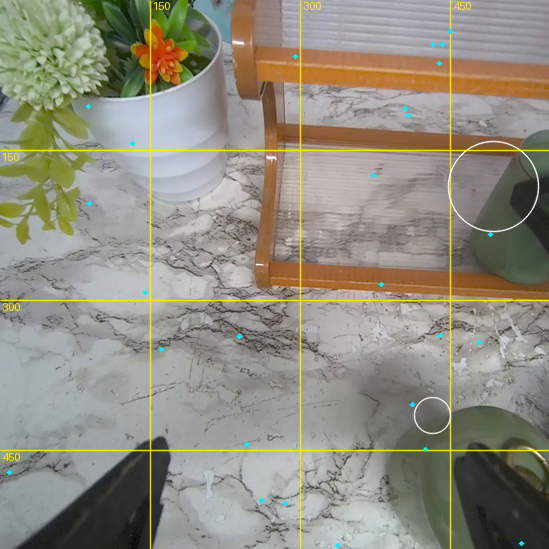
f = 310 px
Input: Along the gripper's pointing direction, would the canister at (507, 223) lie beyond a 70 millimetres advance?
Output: yes
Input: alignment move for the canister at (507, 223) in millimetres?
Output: right: 150; up: 19
